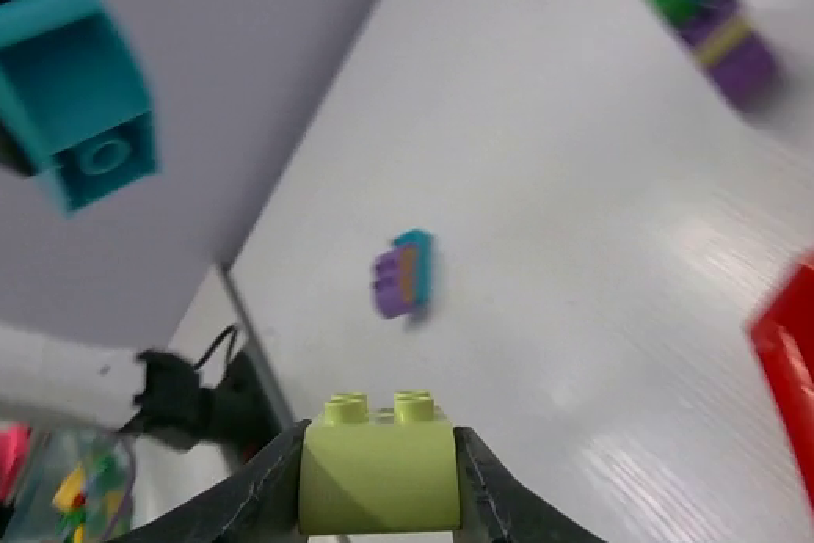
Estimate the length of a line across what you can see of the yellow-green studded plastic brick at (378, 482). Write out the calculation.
Physical size ≈ 2.7 cm
Opposite edges: (376, 411), (380, 532)
Apparent size = √((380 - 376)² + (532 - 411)²) = 121 px
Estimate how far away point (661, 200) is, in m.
0.389
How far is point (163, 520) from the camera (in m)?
0.088
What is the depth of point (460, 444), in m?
0.128
